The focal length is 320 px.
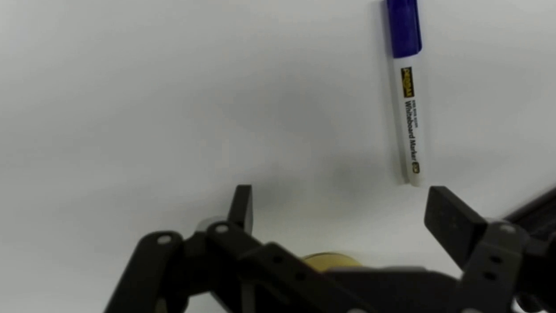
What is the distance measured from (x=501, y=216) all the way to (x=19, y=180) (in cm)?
36.5

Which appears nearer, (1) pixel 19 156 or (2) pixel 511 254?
(2) pixel 511 254

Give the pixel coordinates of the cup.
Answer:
(333, 261)

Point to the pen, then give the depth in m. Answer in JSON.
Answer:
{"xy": [411, 117], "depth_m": 0.227}

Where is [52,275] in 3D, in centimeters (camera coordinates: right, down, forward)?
(-17.4, 9.1, 25.2)

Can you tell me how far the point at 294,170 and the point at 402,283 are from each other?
15.1 centimetres

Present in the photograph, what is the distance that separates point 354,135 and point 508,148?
122mm

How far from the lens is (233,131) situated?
0.224 m

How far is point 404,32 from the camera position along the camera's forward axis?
206mm

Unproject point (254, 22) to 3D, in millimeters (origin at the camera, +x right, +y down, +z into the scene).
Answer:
(-14, -83, 201)

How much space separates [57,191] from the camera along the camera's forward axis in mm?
228

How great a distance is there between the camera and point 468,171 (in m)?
0.249

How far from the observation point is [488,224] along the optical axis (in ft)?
0.392

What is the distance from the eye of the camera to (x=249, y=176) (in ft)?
0.775

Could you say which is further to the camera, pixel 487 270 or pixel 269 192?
pixel 269 192

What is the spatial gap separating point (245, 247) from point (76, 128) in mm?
172

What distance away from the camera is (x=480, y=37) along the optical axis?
21.6 cm

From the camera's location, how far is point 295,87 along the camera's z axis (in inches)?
8.54

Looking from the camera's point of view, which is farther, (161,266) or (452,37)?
(452,37)
